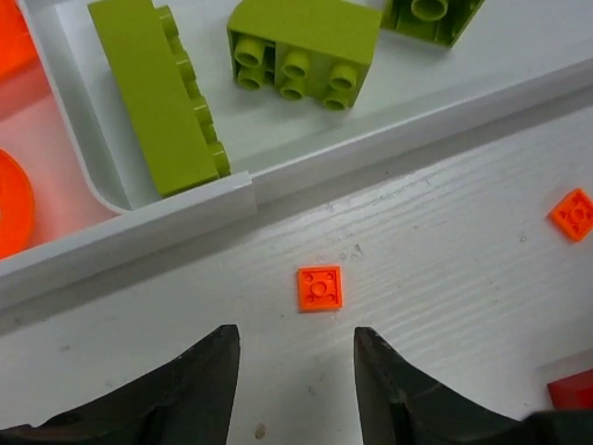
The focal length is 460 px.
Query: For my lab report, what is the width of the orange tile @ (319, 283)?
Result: 0.7 inches
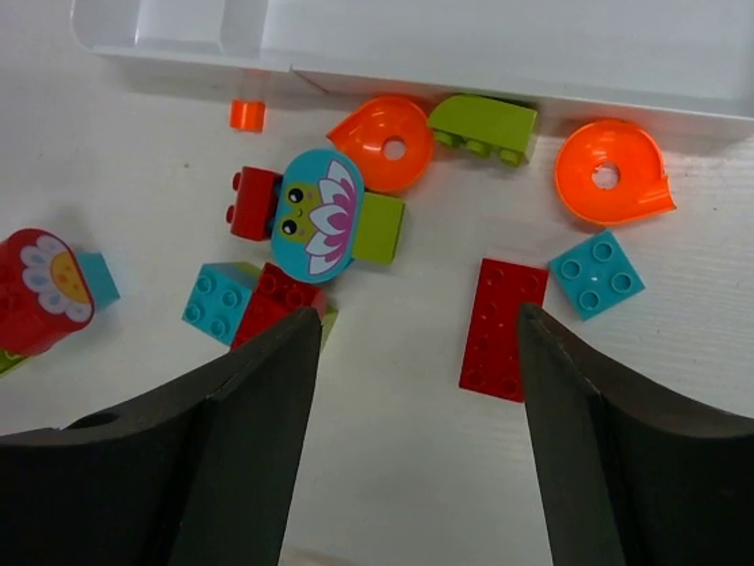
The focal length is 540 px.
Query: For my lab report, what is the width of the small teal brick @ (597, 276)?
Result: 1.2 inches
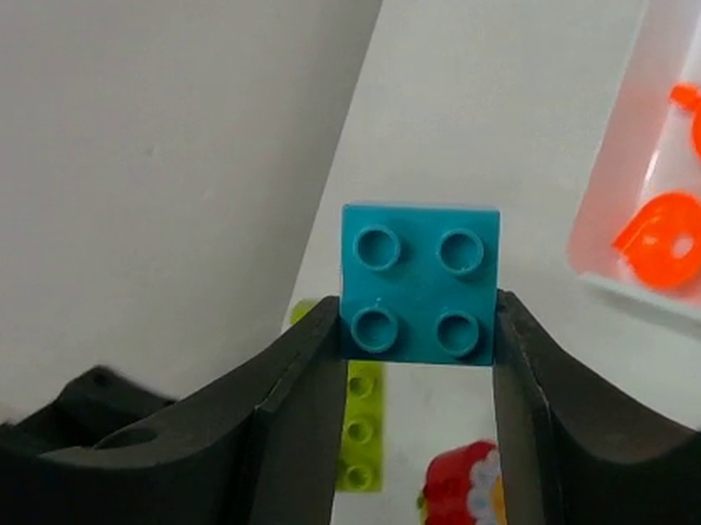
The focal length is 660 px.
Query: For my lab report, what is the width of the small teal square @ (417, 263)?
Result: 1.2 inches
